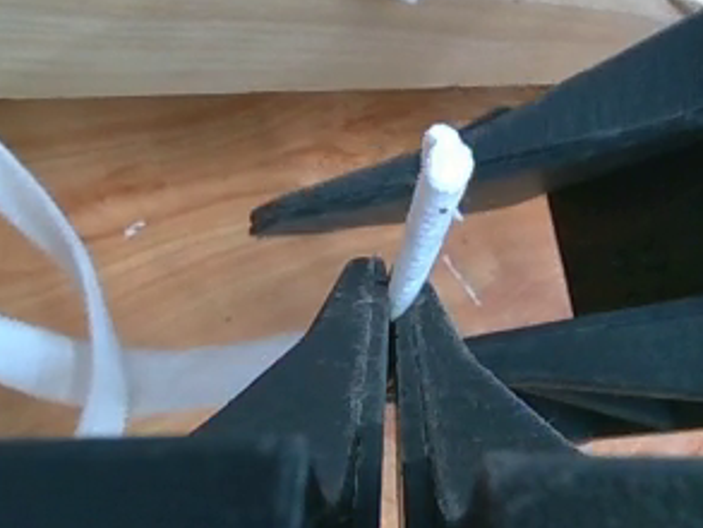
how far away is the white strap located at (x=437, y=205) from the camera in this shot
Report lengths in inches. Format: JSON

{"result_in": 4.3}

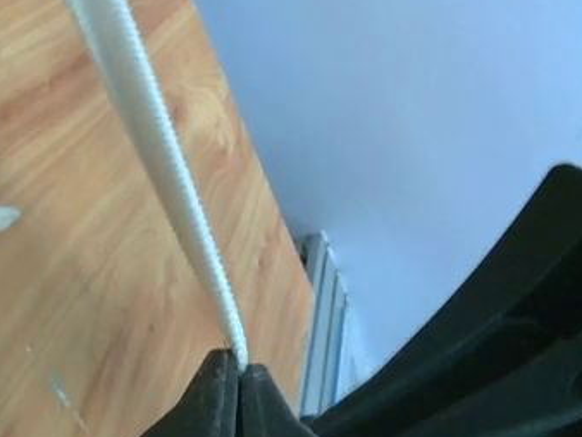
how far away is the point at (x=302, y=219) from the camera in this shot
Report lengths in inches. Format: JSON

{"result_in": 24.5}

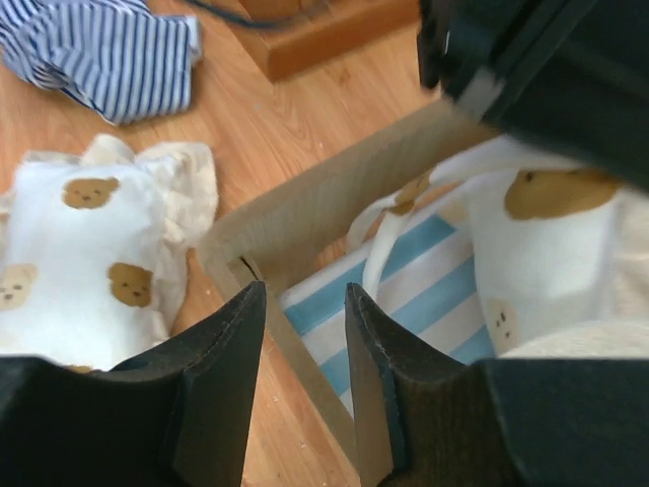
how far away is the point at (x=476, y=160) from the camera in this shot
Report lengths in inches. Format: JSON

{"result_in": 6.2}

